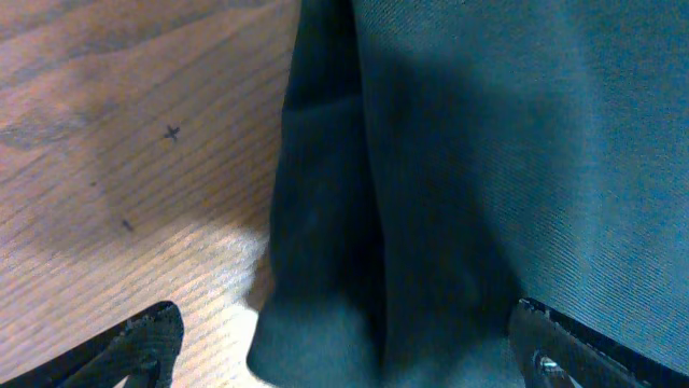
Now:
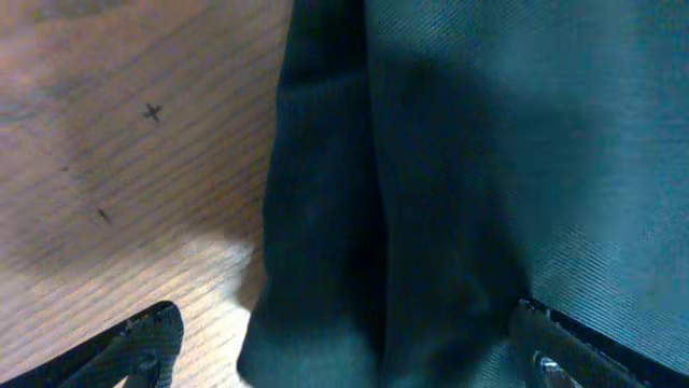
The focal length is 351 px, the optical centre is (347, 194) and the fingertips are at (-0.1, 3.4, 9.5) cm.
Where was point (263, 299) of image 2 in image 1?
[269, 301]
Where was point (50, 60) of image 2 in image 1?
[83, 90]
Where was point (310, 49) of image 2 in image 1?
[312, 73]
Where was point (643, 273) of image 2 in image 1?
[612, 270]
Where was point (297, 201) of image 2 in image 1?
[300, 210]
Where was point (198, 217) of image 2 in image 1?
[211, 226]
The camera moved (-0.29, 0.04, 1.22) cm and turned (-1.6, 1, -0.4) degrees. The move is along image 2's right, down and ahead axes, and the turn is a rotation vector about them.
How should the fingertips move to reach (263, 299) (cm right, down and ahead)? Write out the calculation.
In image 1: (269, 301)
Lens distortion: small
Without the rotation = (269, 301) rotated by (1.6, -1, 0.4) degrees = (262, 290)
Parallax in y = 290 - 299 = -9 px, too small to triangulate
Depth ≈ 10.6 cm
Right of the camera = (x - centre x) × depth / focal length = (263 - 347) × 10.6 / 351 = -2.5 cm
Down from the camera = (y - centre y) × depth / focal length = (299 - 194) × 10.6 / 351 = 3.2 cm
Offset = (right, down, depth) - fingertips = (-2.5, 3.2, 10.6) - (-0.1, 3.4, 9.5) = (-2.4, -0.2, 1.1) cm
Is that point where the fingertips would close? maybe
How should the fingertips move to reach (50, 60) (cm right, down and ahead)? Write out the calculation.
In image 1: (83, 90)
Lens distortion: small
Without the rotation = (83, 90) rotated by (1.6, -1, 0.4) degrees = (72, 76)
Parallax in x = 72 - 50 = 22 px
Pixels from centre = 72 - 347 = -275 px
Depth = (focal length × move right - pixels from centre × move ahead) / parallax = (351 × (-0.29) - (-275) × 1.22) / 22 = (-101.79 - (-335.5)) / 22 = 233.71 / 22 = 10.6 cm
Right of the camera = (x - centre x) × depth / focal length = (50 - 347) × 10.6 / 351 = -9.0 cm
Down from the camera = (y - centre y) × depth / focal length = (60 - 194) × 10.6 / 351 = -4.0 cm
Offset = (right, down, depth) - fingertips = (-9.0, -4.0, 10.6) - (-0.1, 3.4, 9.5) = (-8.9, -7.4, 1.1) cm
Is that point where the fingertips would close? no
